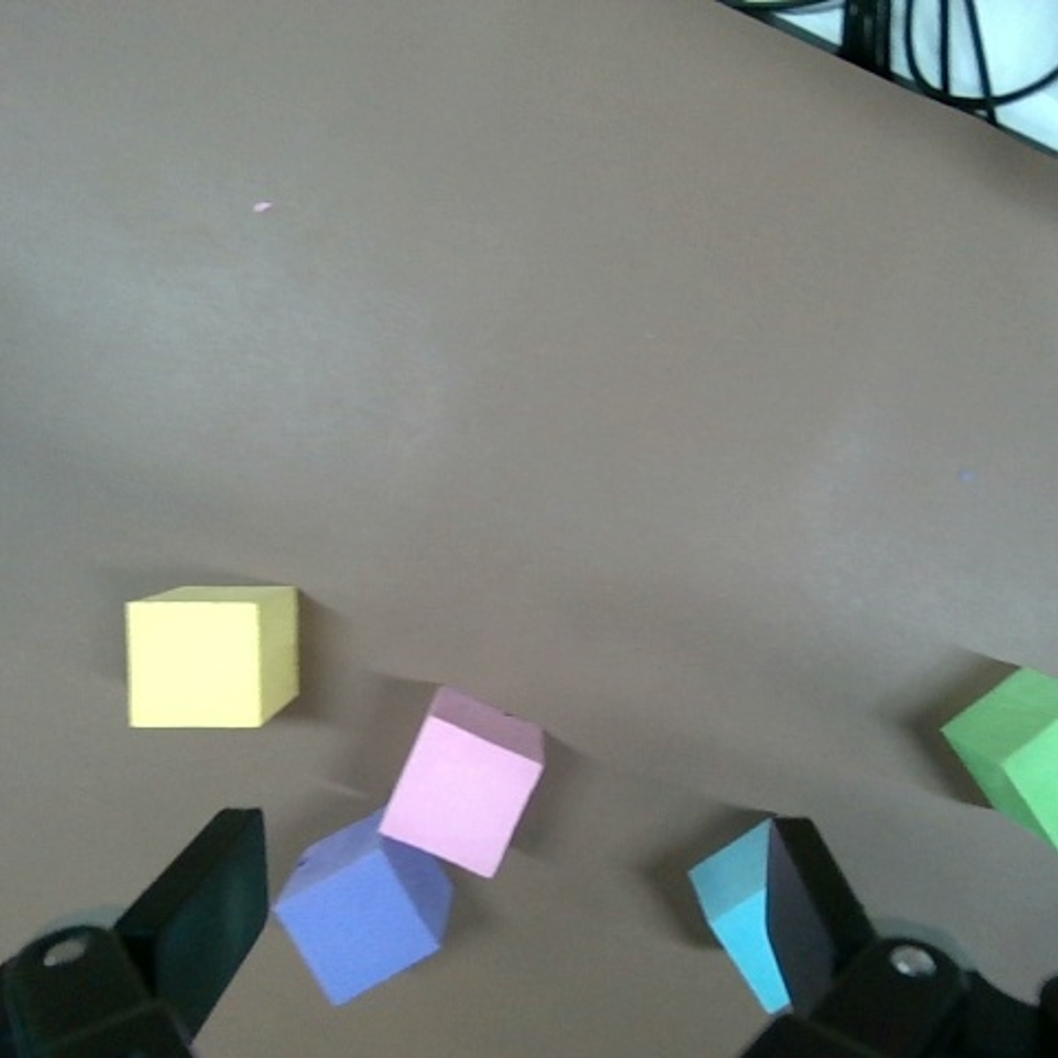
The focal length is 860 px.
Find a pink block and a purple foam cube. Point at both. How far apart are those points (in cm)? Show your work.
Pink block: pixel (472, 765), depth: about 41.1 cm
Purple foam cube: pixel (366, 902), depth: about 40.9 cm
Gap across the image: about 8.3 cm
Depth gap = 41.1 - 40.9 = 0.2 cm
Straight-line distance = sqrt(gap across the image^2 + depth gap^2) = sqrt(8.3^2 + 0.2^2) = 8.3 cm
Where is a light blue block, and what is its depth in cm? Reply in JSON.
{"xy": [728, 880], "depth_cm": 44.8}
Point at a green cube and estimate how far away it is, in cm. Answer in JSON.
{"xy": [1052, 761], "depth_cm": 42.6}
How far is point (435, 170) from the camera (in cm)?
44.7
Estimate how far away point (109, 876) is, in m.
0.46
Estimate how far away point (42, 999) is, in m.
0.10
